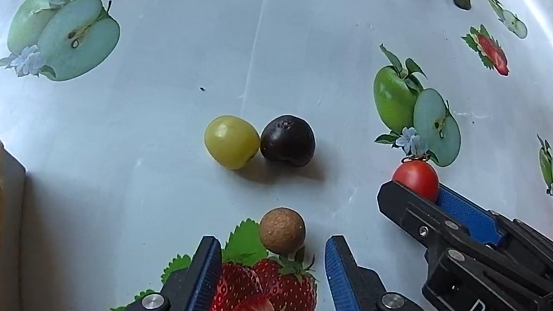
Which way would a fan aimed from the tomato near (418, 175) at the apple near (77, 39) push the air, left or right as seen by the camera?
left

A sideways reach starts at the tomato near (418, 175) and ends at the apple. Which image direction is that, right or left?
left

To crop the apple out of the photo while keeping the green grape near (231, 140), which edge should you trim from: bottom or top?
top

